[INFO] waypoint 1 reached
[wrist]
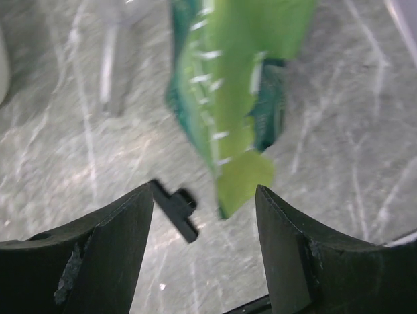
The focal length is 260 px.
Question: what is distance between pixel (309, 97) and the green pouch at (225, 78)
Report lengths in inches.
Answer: 8.4 inches

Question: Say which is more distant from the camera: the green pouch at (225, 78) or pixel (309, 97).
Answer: pixel (309, 97)

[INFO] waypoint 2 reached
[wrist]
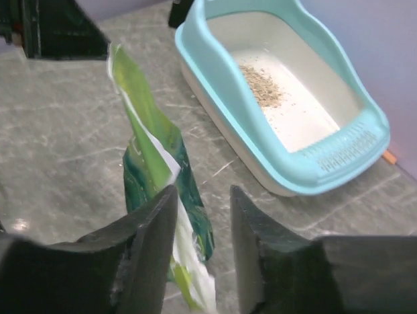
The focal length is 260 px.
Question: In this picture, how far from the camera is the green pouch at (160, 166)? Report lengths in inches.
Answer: 9.0 inches

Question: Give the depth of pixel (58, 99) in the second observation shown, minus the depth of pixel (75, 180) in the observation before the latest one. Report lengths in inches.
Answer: 7.1 inches

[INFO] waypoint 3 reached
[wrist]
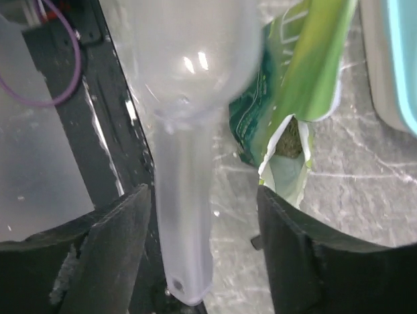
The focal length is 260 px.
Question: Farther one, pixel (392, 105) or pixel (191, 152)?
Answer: pixel (392, 105)

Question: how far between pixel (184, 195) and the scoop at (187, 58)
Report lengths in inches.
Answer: 2.4 inches

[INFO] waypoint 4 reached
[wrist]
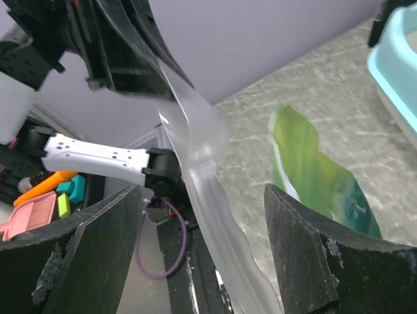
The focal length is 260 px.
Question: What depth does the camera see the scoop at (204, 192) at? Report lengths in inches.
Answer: 7.0 inches

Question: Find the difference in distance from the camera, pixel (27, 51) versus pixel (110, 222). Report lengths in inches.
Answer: 8.1 inches

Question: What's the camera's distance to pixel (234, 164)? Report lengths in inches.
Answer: 25.3 inches

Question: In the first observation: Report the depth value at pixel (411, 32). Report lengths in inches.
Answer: 12.6 inches

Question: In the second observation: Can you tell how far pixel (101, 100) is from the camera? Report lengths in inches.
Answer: 22.3 inches

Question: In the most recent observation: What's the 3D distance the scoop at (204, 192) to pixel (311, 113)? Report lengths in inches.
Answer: 20.7 inches

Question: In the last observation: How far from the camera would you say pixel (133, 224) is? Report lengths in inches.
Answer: 5.2 inches

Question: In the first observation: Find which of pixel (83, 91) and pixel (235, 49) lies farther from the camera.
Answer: pixel (83, 91)

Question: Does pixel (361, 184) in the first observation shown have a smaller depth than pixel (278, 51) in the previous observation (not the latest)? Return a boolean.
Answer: false

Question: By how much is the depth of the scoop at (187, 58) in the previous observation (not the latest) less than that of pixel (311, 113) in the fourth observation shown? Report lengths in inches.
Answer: 20.3 inches

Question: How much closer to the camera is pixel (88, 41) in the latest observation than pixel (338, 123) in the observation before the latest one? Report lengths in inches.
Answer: 8.8 inches

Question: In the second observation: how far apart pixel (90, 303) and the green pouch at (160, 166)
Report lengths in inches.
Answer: 7.0 inches

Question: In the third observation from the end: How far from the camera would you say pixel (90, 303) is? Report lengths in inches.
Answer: 2.1 inches

